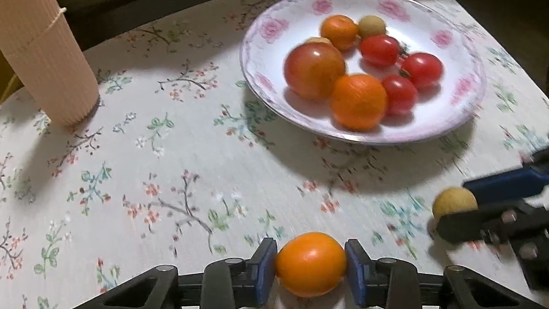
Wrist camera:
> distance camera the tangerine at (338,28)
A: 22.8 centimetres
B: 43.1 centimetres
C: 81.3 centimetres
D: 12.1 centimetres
A: 22.8 centimetres
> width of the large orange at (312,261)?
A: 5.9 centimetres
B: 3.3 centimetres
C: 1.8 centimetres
B: 3.3 centimetres
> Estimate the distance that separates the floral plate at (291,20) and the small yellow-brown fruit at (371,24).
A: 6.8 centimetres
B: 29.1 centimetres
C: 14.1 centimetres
A: 6.8 centimetres
